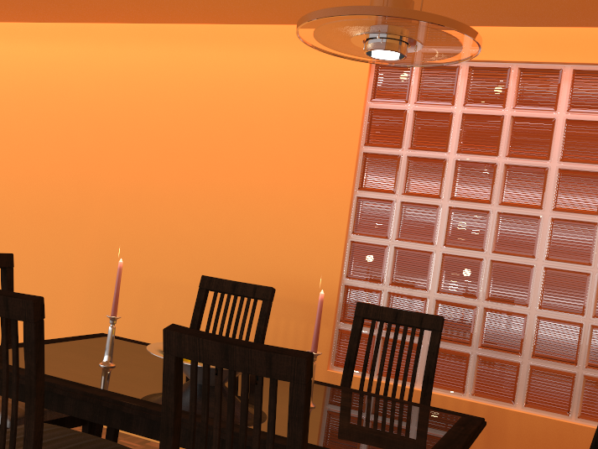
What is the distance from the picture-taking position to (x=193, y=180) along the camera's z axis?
3.22 metres

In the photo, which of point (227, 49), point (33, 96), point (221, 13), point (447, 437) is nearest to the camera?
point (447, 437)

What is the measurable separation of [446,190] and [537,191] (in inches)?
12.6

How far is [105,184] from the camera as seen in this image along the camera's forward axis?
11.1 feet

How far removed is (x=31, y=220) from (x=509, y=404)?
2309mm

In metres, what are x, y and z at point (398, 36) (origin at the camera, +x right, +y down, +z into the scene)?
(0.23, -0.43, 1.72)

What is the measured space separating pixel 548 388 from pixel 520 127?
3.07 ft

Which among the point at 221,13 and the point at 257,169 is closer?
the point at 221,13

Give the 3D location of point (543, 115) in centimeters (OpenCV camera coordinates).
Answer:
(87, -39, 272)

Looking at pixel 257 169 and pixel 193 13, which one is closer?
pixel 193 13

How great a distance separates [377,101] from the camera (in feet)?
9.68

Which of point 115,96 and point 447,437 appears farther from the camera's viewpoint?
point 115,96

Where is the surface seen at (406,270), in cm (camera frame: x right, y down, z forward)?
(41, 18, 287)

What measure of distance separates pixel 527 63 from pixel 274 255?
120 cm

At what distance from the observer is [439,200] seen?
284 centimetres

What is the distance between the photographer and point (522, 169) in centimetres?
274

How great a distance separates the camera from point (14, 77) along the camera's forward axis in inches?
143

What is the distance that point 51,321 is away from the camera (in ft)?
11.3

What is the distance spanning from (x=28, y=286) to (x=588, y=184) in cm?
250

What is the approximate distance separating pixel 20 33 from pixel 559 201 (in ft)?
8.60

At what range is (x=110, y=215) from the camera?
3.37 meters

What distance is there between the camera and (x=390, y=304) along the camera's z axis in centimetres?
289

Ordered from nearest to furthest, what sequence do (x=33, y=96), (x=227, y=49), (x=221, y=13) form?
(x=221, y=13) → (x=227, y=49) → (x=33, y=96)
